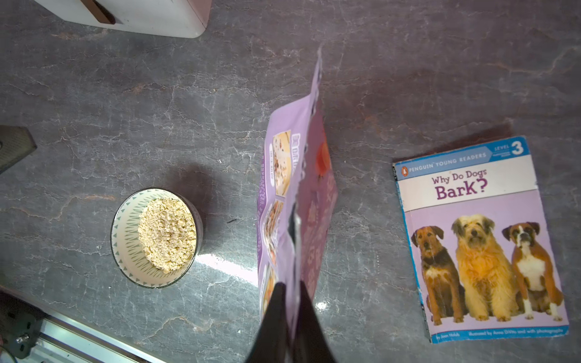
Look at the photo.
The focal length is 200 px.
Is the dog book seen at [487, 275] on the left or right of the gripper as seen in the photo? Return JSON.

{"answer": "right"}

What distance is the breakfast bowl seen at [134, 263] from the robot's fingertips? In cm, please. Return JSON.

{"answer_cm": 27.0}

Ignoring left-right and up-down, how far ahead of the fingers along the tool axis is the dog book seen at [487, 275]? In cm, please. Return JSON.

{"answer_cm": 12.0}

